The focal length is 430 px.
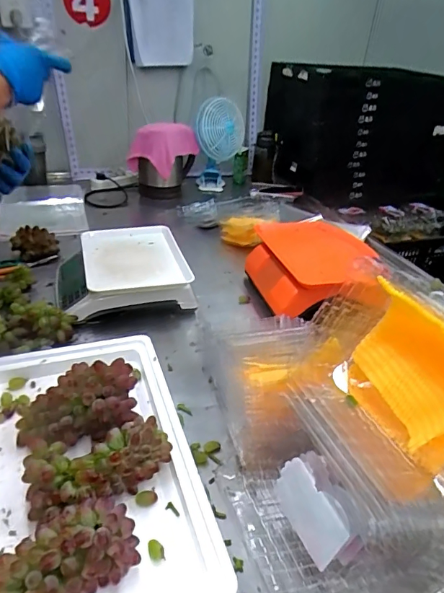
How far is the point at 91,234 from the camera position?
1.04m

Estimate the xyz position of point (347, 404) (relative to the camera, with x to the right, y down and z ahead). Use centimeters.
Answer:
(12.2, 10.5, 42.4)

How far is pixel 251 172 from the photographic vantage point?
1.61m

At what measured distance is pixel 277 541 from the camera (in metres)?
0.44

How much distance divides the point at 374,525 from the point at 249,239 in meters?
0.86

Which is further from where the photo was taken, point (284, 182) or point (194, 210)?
point (284, 182)

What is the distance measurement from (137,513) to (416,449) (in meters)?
0.36

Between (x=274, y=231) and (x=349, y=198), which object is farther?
(x=349, y=198)

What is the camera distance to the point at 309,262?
1.10 meters

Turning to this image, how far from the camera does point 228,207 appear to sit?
4.036ft

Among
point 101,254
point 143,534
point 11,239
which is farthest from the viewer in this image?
point 11,239

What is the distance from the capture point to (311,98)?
1.32 metres

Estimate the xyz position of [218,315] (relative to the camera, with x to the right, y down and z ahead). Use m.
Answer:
(-0.007, 0.041, 0.936)

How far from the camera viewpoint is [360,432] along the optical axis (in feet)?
1.27

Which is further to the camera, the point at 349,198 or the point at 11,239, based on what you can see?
the point at 349,198

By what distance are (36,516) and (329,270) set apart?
85.4 cm

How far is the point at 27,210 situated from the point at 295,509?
1212 millimetres

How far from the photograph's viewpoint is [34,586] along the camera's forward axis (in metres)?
0.41

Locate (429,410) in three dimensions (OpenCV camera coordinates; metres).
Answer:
(0.173, 0.094, 0.360)

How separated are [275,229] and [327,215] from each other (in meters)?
0.46

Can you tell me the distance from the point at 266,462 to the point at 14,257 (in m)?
0.88

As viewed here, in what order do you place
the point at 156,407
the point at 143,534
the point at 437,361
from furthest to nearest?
the point at 156,407 > the point at 143,534 > the point at 437,361

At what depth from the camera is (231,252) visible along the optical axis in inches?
45.87
